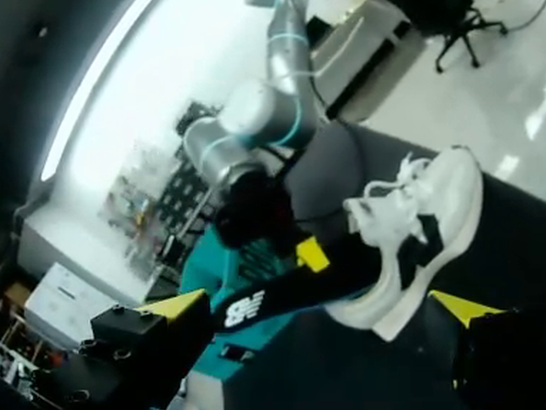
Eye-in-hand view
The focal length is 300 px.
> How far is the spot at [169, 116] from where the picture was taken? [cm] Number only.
307.1
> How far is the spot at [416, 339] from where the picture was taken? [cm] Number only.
31.9
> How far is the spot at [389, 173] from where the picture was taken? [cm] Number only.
55.8
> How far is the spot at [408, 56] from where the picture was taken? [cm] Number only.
253.1
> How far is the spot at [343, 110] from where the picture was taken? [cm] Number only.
318.3
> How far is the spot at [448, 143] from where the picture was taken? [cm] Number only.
149.3
